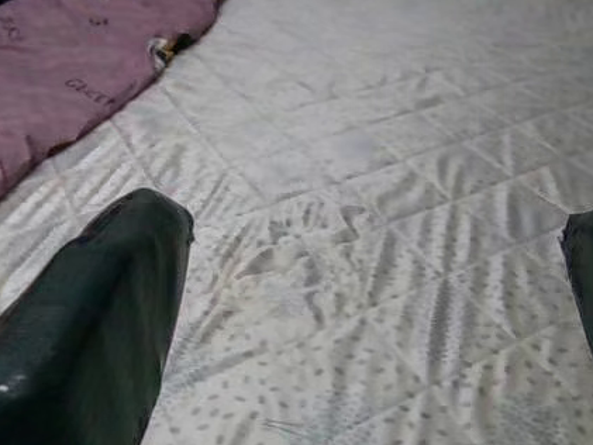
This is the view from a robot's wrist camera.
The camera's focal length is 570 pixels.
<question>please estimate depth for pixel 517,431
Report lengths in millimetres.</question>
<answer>436 millimetres</answer>
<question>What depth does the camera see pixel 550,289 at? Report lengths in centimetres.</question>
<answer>54.5 centimetres</answer>
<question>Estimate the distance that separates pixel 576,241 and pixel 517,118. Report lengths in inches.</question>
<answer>30.0 inches</answer>
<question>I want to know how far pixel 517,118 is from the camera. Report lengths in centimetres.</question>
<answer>79.5 centimetres</answer>
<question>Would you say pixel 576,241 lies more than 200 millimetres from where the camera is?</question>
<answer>Nope</answer>
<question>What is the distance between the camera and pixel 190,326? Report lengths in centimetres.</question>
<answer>53.4 centimetres</answer>
